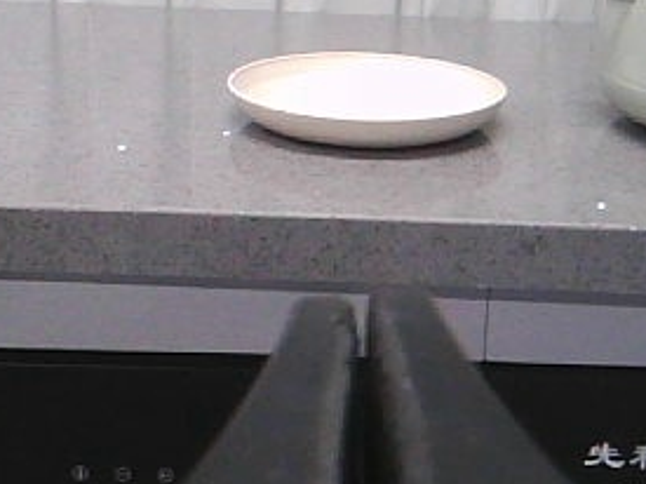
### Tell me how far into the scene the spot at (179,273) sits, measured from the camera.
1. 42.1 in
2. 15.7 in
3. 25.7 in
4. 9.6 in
3

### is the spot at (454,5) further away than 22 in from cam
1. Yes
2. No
1

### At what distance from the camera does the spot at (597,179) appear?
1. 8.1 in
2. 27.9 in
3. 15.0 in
2

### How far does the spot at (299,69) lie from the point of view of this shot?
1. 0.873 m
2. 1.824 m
1

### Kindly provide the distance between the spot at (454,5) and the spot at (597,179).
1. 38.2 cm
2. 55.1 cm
2

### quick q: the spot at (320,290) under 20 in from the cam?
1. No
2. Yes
1

